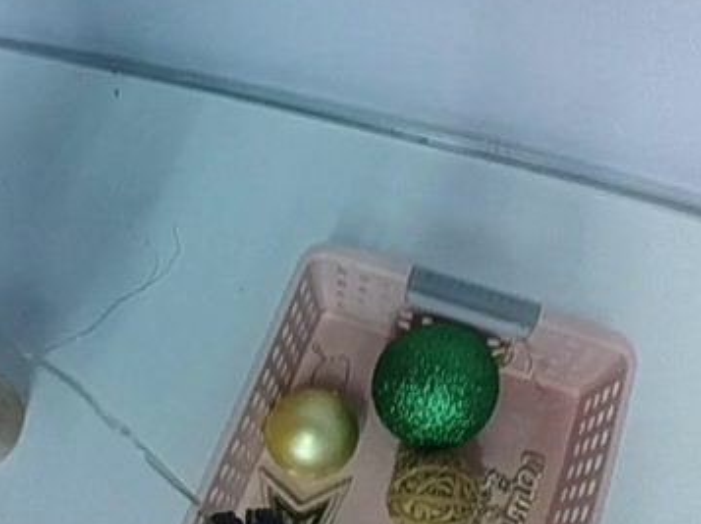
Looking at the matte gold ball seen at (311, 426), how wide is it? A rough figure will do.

5 centimetres

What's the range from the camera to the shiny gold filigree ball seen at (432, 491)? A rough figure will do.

34 centimetres

